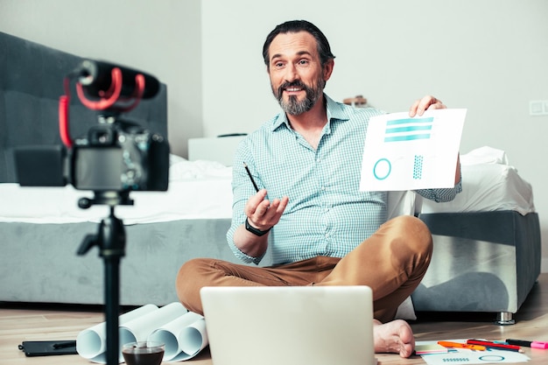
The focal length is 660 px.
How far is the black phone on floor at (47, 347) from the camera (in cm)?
176.8
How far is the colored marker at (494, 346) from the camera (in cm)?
161.2
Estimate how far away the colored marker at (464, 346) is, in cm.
162.8
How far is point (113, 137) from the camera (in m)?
0.670
